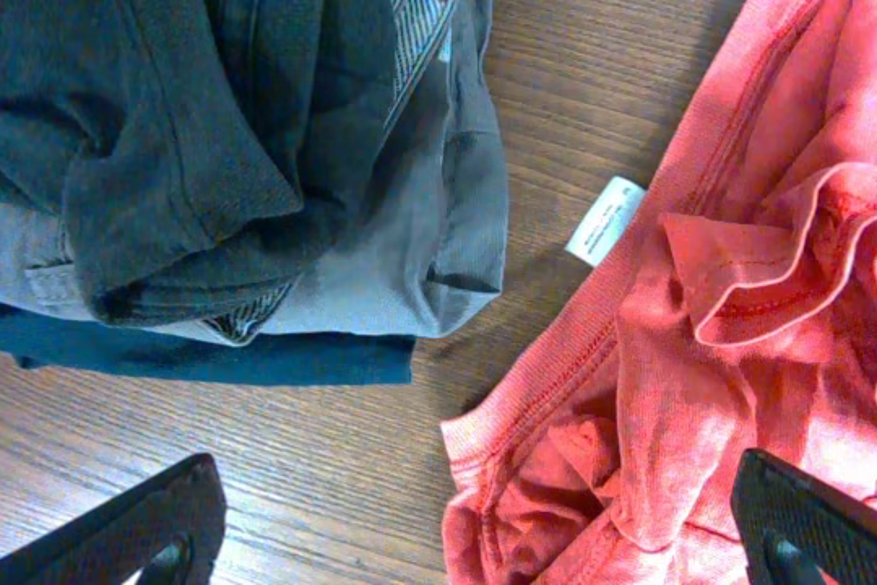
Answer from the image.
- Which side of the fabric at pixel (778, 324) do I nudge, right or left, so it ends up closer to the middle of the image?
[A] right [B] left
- A
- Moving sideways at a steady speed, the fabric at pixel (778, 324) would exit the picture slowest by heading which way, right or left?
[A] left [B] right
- A
